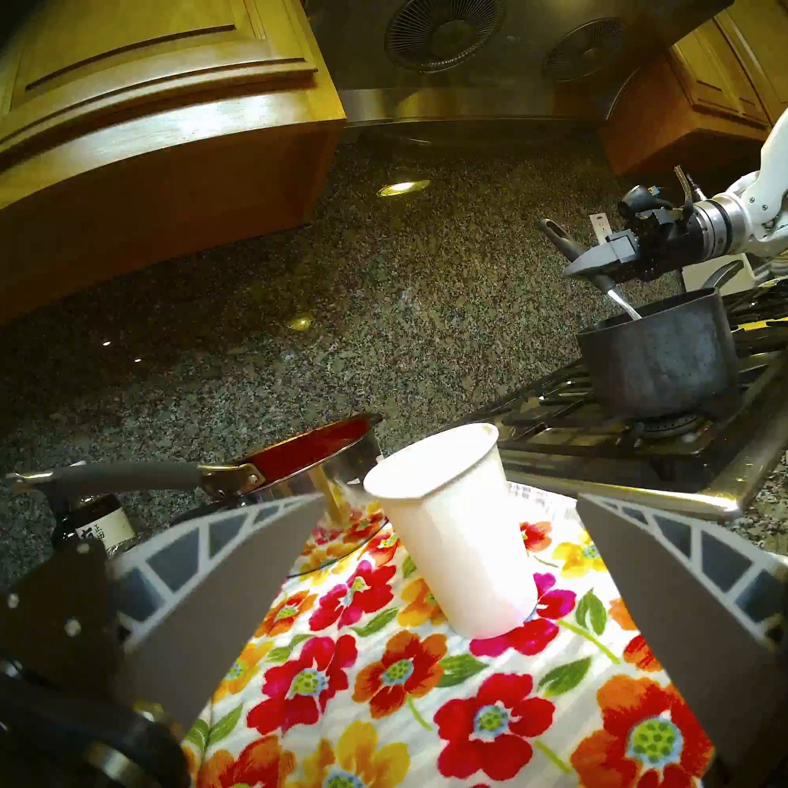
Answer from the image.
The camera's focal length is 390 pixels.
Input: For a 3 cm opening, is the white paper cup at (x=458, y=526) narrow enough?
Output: no
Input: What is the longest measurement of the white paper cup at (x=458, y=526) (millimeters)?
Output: Approximately 128 mm.
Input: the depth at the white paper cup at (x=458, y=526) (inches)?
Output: Maybe 7.5 in.
